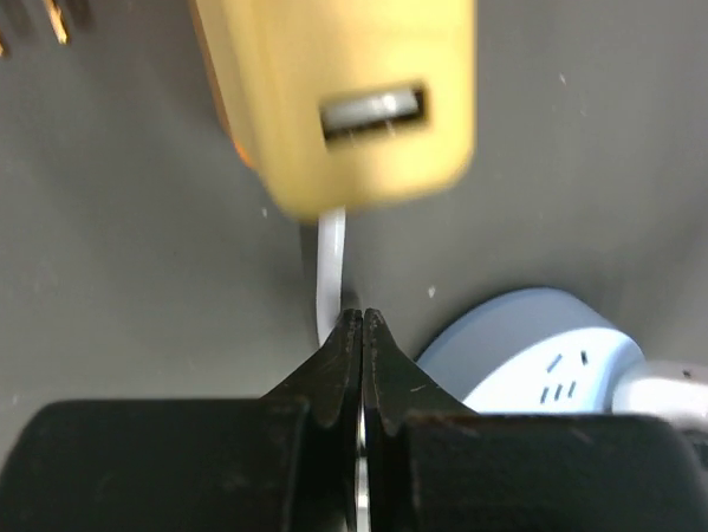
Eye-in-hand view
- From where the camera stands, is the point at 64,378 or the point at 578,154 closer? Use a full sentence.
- Of the two, the point at 64,378 and the point at 578,154, the one nearest the camera is the point at 64,378.
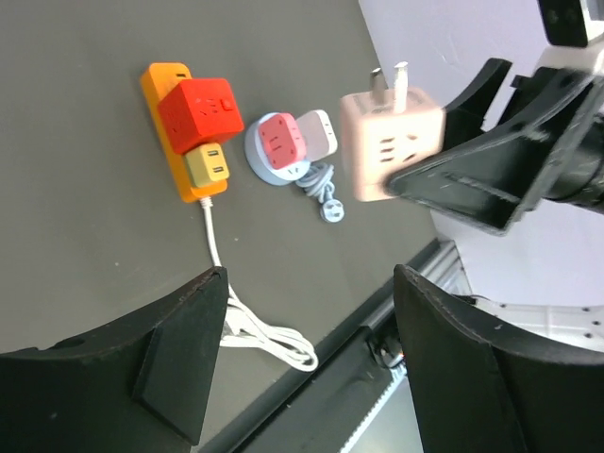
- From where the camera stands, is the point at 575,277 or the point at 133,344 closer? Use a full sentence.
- Of the two, the point at 575,277 and the point at 133,344, the one nearest the camera is the point at 133,344.
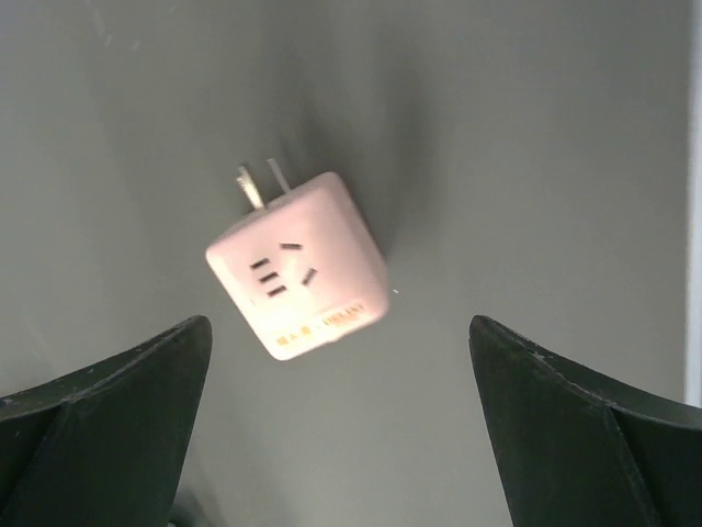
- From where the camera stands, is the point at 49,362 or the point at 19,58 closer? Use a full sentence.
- Of the two, the point at 49,362 and the point at 19,58, the one nearest the camera is the point at 19,58.
